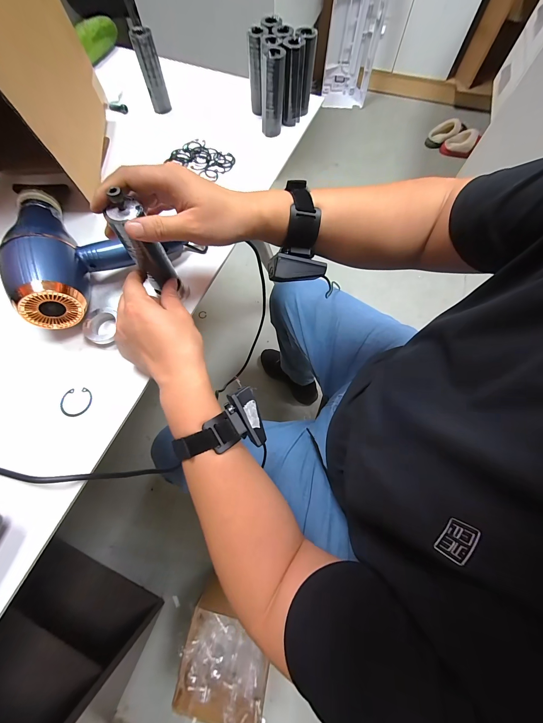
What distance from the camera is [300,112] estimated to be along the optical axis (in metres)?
0.502

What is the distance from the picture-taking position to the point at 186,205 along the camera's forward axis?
249 millimetres

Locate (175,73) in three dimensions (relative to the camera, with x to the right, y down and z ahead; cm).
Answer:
(-22.1, -66.4, 60.2)

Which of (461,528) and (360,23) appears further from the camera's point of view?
(360,23)

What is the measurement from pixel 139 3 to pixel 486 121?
1.947 meters

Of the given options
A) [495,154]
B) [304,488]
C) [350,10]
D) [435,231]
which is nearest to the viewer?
[435,231]

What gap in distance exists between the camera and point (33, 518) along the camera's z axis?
0.881ft

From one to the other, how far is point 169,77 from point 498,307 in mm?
864

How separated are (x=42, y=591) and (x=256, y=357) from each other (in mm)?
995

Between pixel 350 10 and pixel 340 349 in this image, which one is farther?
pixel 350 10

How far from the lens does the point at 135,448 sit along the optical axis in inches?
36.28

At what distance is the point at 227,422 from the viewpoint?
0.276 metres

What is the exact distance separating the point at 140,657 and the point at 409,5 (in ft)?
10.635

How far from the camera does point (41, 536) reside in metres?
0.262

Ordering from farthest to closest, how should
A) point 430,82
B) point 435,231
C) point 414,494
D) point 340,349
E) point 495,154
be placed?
point 430,82, point 495,154, point 340,349, point 435,231, point 414,494

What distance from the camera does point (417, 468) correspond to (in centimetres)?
21.4

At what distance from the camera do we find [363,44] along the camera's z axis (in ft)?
5.246

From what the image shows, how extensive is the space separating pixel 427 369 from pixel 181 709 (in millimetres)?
869

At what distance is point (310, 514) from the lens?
1.318ft

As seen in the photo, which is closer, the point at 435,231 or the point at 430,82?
the point at 435,231

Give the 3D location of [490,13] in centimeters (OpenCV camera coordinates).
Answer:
(117.3, -186.7, 139.7)

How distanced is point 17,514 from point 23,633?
0.580 metres

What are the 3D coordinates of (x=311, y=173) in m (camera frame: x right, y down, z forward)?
(0.245, -1.149, 1.595)
